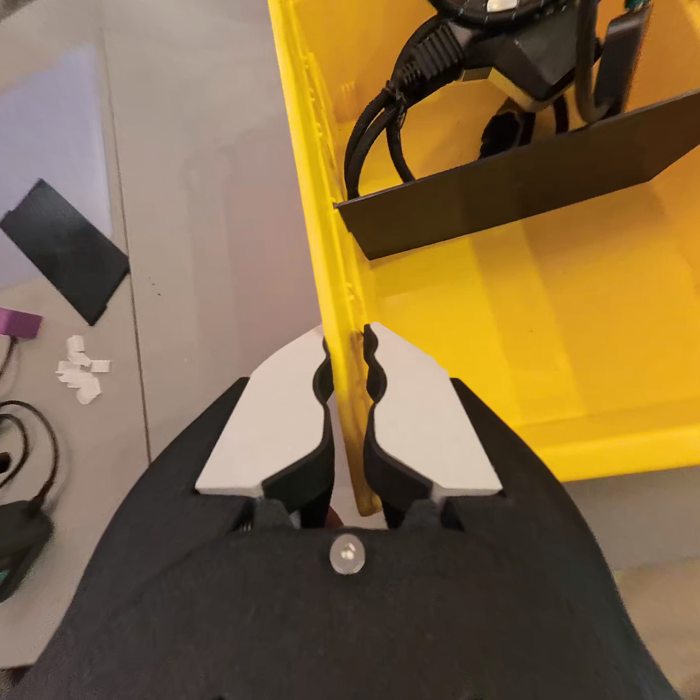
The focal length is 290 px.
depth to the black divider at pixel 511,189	0.163 m
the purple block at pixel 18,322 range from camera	0.284 m
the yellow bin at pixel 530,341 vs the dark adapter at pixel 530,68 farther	the yellow bin
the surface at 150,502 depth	0.060 m
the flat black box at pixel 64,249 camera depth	0.307 m
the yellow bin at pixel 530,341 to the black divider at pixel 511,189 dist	0.090 m
